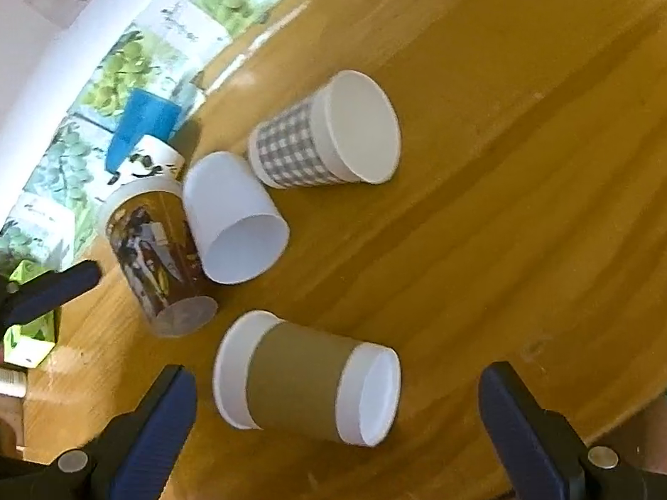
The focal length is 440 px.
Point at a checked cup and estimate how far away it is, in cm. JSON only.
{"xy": [324, 137], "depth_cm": 23.9}
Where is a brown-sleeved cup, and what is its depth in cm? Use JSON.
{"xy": [307, 381], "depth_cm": 20.3}
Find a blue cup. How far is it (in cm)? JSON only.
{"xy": [140, 123], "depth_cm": 41.9}
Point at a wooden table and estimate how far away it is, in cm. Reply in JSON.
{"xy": [580, 120], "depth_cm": 21.9}
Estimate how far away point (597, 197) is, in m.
0.204
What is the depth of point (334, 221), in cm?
29.6
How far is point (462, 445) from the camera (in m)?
0.205
